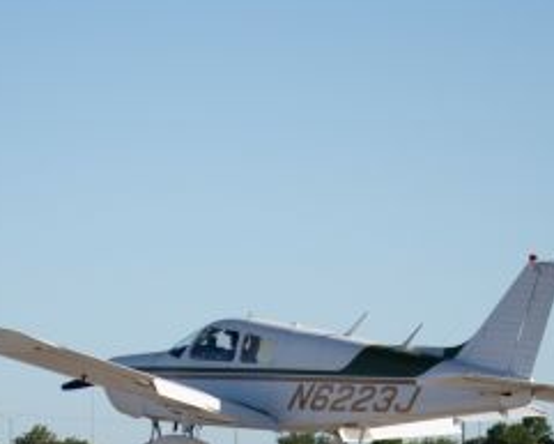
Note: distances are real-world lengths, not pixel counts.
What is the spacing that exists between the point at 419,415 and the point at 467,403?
1.49 metres

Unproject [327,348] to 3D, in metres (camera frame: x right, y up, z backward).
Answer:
(1.33, -3.34, -52.43)

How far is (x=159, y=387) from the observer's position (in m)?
52.5

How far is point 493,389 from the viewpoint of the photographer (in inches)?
1977

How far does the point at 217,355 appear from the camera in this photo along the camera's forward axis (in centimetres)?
5375

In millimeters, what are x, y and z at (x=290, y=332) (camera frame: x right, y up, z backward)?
(369, -2973, -53438)

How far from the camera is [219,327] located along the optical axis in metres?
54.6

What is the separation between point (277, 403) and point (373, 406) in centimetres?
282

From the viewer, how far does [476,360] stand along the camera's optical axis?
51.4m

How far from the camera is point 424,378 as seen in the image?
50911mm

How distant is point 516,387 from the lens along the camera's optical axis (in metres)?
50.1

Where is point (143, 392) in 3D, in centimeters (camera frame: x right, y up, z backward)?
(-356, -454, -5305)

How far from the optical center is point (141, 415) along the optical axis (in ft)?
175

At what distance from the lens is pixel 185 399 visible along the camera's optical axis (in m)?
52.8
